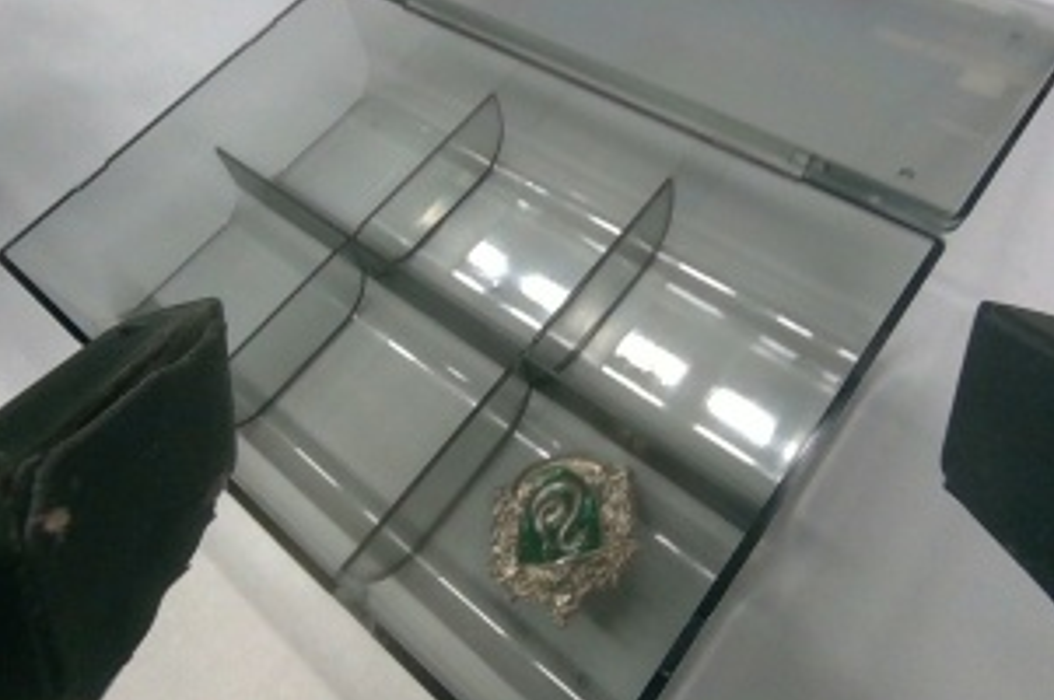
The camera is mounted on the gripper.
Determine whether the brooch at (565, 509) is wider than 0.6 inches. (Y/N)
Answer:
Y
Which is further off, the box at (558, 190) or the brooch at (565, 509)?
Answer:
The box is the more distant one.
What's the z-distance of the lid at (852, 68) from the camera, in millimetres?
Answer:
Approximately 229 millimetres.
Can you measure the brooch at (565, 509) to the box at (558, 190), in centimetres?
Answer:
My estimate is 10 centimetres.
